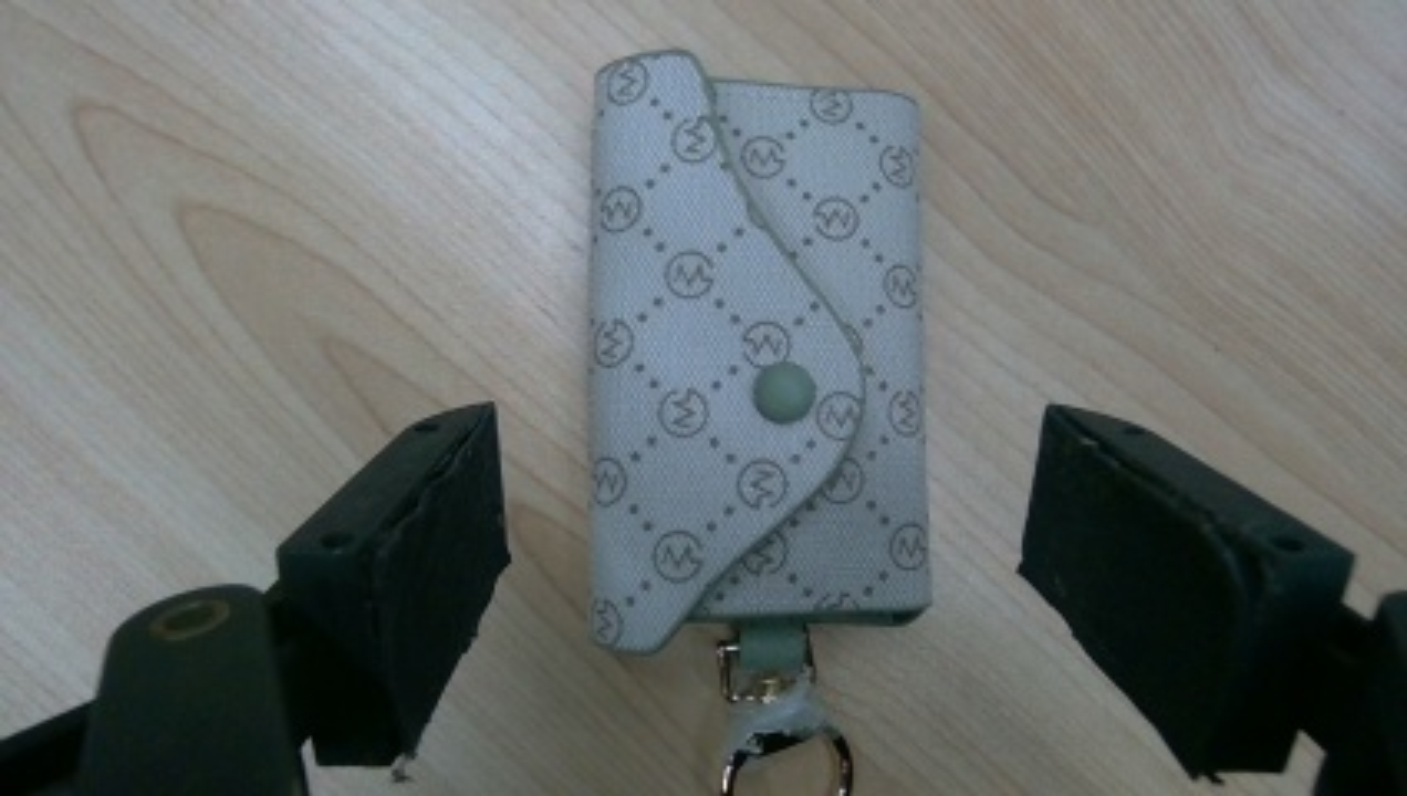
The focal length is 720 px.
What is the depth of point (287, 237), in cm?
14.4
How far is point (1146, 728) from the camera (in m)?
0.153
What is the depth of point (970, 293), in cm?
15.7
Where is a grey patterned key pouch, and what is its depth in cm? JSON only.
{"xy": [758, 499], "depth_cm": 12.3}
